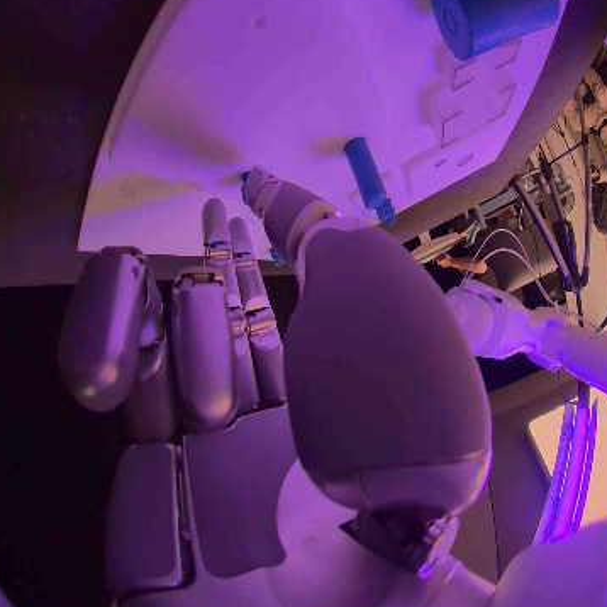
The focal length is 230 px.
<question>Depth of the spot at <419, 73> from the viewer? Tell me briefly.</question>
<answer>10.3 centimetres.</answer>
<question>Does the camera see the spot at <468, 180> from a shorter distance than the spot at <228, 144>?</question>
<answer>No</answer>
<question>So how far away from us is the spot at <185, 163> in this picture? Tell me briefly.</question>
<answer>11.6 centimetres.</answer>
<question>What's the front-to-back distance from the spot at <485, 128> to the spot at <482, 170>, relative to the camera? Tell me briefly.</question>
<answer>The spot at <482, 170> is farther by 13.8 centimetres.</answer>
